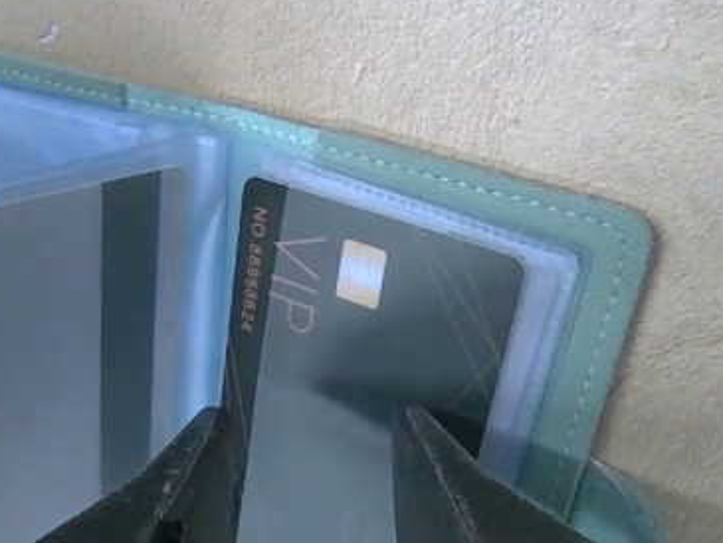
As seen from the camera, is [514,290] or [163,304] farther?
[163,304]

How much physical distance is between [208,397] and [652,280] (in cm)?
8.9

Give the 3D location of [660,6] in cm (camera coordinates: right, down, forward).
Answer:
(4.1, -3.6, 12.2)

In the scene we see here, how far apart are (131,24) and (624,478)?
0.124 meters

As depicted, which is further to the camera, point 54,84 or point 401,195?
point 54,84

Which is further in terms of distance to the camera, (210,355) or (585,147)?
(210,355)

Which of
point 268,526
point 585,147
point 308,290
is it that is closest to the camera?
point 585,147

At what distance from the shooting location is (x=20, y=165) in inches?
7.49

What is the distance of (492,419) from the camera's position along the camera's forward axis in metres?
0.145

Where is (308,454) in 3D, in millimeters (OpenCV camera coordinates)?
(-11, 36, 165)

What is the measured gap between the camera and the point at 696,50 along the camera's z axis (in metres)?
0.121

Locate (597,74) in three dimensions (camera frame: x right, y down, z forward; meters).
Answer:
(0.034, -0.028, 0.129)

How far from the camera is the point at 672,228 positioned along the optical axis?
0.421 feet

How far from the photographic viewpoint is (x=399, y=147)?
147 millimetres

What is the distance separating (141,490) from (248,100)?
0.083 m

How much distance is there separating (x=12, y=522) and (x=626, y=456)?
10.4cm

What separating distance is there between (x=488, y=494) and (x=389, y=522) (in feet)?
0.221

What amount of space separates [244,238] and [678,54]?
7.9 cm

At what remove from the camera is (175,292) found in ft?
0.534

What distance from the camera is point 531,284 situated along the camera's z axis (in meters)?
0.138

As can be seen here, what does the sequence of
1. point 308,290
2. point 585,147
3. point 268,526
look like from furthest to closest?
point 268,526 > point 308,290 > point 585,147

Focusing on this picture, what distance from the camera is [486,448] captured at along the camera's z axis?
0.147 metres

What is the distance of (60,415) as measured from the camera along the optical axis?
0.145 metres
